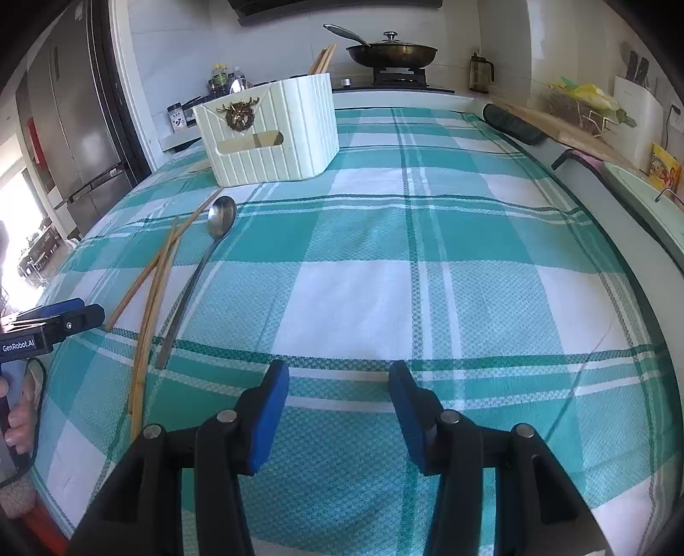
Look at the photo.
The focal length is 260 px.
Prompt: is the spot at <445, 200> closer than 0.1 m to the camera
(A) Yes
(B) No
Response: B

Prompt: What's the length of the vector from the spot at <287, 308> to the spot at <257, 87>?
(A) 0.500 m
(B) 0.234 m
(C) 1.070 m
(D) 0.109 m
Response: B

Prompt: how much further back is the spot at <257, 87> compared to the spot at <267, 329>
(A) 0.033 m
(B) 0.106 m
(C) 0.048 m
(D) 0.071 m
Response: C

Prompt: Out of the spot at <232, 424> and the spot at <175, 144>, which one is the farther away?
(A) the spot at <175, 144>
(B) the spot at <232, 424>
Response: A

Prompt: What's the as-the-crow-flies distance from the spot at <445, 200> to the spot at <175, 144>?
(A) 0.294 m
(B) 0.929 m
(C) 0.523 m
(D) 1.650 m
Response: B

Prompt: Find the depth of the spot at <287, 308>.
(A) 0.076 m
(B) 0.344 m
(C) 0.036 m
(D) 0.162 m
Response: D

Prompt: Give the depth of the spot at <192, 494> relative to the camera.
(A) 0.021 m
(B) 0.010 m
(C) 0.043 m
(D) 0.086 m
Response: D

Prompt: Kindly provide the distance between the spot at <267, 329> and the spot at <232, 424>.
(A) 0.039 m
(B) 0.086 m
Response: B

